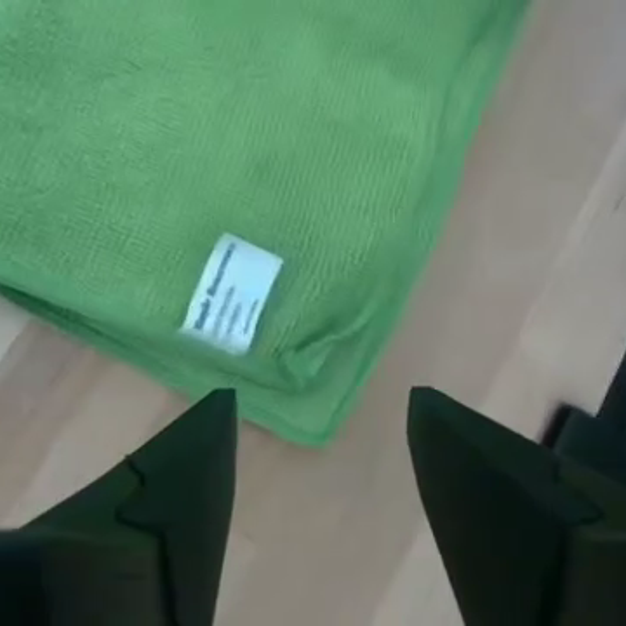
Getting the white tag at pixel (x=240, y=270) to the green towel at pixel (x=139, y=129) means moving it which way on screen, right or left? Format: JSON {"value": "left"}
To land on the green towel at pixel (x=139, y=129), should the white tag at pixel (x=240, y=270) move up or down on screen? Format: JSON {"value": "up"}
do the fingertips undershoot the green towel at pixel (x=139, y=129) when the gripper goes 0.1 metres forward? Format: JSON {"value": false}
